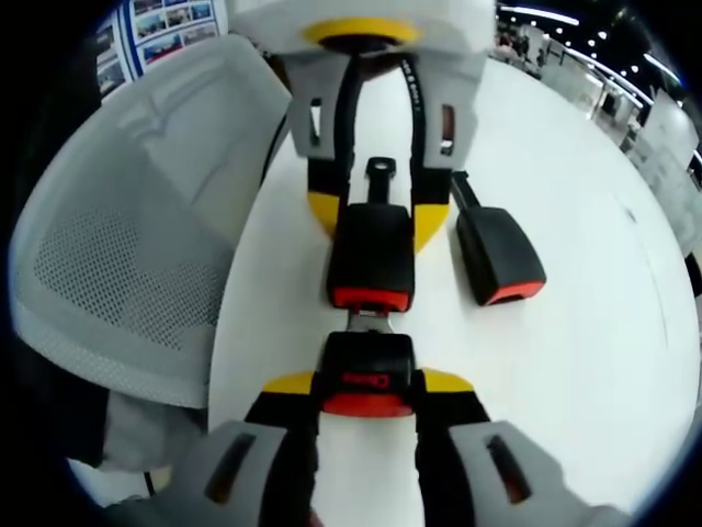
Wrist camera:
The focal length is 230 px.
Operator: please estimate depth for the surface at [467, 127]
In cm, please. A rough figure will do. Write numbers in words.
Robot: Nine centimetres.
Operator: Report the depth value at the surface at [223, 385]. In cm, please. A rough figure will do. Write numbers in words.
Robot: Twelve centimetres.
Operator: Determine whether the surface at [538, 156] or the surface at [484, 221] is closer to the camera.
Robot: The surface at [484, 221].
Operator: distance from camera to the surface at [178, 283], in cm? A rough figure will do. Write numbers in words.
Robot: Fourteen centimetres.
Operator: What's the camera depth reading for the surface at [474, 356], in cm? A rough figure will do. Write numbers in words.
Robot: Thirteen centimetres.
